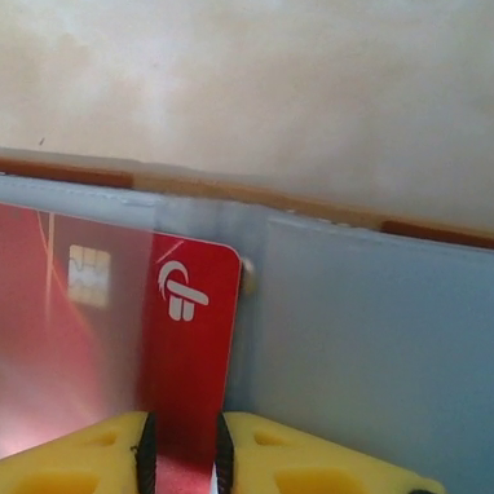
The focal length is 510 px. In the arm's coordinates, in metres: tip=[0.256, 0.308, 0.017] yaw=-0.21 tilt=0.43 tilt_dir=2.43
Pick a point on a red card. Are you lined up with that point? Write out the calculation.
Red card: pixel (93, 330)
Spot straight below the gripper: (187, 437)
Offset right in the image: about -0.019 m
Offset up in the image: about 0.018 m
Image right, in the arm's axes = (cos(yaw), sin(yaw)) = (cos(-0.21), sin(-0.21)) = (0.978, -0.208)
Image up, in the arm's axes = (-sin(yaw), cos(yaw)) = (0.208, 0.978)
Move = offset right * image right + offset up * image up = -0.019 * (0.978, -0.208) + 0.018 * (0.208, 0.978) = (-0.015, 0.022) m
Target = tip + move = (0.256, 0.308) + (-0.015, 0.022) = (0.241, 0.330) m
Length of the move = sqrt((-0.015)^2 + 0.022^2) = 0.027 m
Lined up (within 0.02 m)? 0.027 >= 0.02, so no
